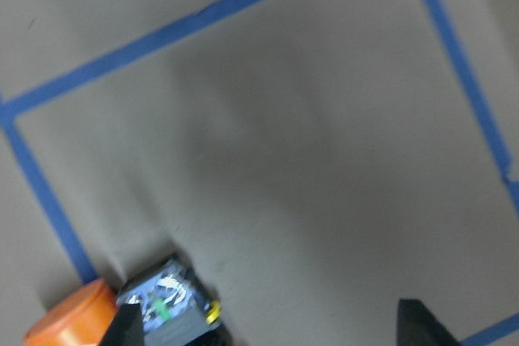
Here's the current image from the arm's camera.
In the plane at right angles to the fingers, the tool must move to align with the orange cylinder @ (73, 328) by 10cm left and 4cm down.
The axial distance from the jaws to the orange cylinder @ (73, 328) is 5cm.
